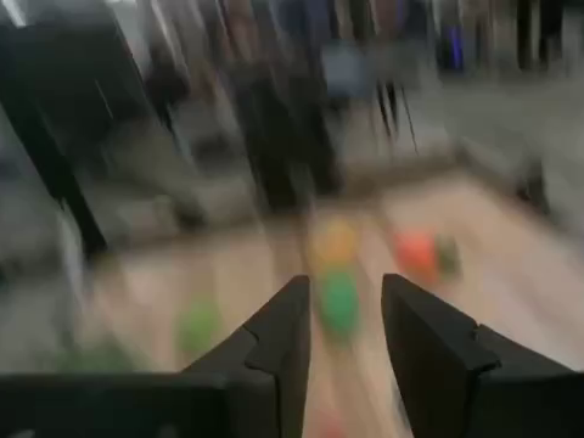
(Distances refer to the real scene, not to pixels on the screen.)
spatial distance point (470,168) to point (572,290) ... 36.0 cm
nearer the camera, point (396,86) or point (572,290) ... point (572,290)
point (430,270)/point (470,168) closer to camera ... point (430,270)
